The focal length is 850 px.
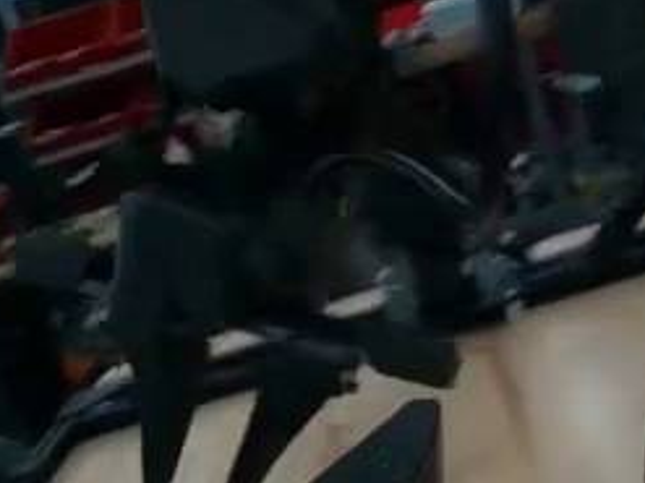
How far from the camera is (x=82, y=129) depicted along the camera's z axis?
477.9 centimetres

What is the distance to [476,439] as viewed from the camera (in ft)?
1.975

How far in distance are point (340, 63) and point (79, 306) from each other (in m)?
0.157

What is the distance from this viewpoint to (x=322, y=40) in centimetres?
28.6

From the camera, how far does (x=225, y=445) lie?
76.5 centimetres

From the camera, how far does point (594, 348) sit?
2.210 ft

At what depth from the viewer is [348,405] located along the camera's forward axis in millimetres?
742

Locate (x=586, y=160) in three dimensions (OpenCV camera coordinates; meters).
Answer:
(1.033, -0.320, 3.218)

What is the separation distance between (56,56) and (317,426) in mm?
4369

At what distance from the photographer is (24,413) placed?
3338mm

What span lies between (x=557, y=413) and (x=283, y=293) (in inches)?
13.74

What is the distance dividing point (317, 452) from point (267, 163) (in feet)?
1.344

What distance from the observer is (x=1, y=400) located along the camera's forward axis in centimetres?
331.5

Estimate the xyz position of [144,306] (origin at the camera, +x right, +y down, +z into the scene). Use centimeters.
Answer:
(-6.6, 2.6, 34.2)

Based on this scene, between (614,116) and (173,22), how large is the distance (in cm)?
318.6

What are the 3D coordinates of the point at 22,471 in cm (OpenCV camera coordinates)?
(-26.9, 21.2, 82.0)

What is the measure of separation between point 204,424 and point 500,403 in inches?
12.30

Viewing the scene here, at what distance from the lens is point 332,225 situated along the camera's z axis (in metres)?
0.326
